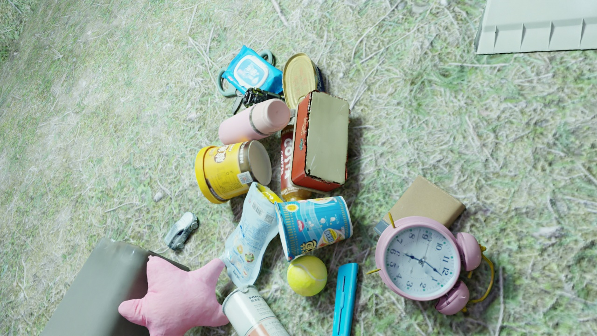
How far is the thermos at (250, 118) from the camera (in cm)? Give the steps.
Edges: (220, 141), (287, 107)
Actual span parallel to the image plane ~ 15.0 cm
Span in the image = sqrt((287 - 220)**2 + (141 - 107)**2) = 75 px
Focal length ~ 430 px
Depth = focal length * actual span / span in the image = 430 * 15.0 / 75 = 86.0 cm
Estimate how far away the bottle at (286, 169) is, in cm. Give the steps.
Edges: (286, 126), (306, 199)
Actual span parallel to the image plane ~ 14.0 cm
Span in the image = sqrt((306 - 286)**2 + (199 - 126)**2) = 76 px
Depth = focal length * actual span / span in the image = 430 * 14.0 / 76 = 79.2 cm
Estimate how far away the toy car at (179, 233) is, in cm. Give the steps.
Edges: (194, 214), (170, 248)
Actual span parallel to the image plane ~ 9.1 cm
Span in the image = sqrt((194 - 170)**2 + (248 - 214)**2) = 42 px
Depth = focal length * actual span / span in the image = 430 * 9.1 / 42 = 93.2 cm
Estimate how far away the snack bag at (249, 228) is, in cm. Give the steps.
Edges: (272, 191), (232, 282)
Actual span parallel to the image plane ~ 18.1 cm
Span in the image = sqrt((272 - 232)**2 + (282 - 191)**2) = 99 px
Depth = focal length * actual span / span in the image = 430 * 18.1 / 99 = 78.6 cm
